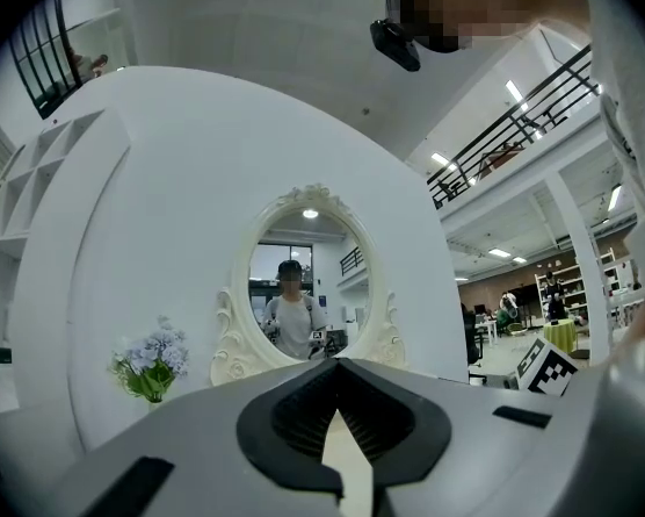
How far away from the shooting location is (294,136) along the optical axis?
32.23 inches

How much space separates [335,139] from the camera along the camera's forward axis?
94.2 centimetres

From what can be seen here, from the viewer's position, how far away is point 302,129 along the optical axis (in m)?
0.87

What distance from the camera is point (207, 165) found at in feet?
1.95

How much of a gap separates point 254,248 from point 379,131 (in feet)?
15.33

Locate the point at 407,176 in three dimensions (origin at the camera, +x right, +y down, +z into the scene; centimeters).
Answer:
(60.6, -60.5, 112.4)

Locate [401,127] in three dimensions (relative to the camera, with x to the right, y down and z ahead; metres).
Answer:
(1.838, -3.177, 3.424)

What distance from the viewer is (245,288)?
51.1 cm

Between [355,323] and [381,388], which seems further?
[355,323]

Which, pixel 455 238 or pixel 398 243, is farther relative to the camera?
pixel 455 238

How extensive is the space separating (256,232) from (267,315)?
0.27 metres

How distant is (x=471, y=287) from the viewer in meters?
6.11

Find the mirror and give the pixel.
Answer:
(311, 291)

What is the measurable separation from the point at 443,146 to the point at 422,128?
75.7 cm

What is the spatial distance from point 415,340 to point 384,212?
629mm

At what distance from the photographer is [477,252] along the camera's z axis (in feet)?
13.29

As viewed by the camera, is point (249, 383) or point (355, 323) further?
point (355, 323)

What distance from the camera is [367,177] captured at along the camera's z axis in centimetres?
90.3
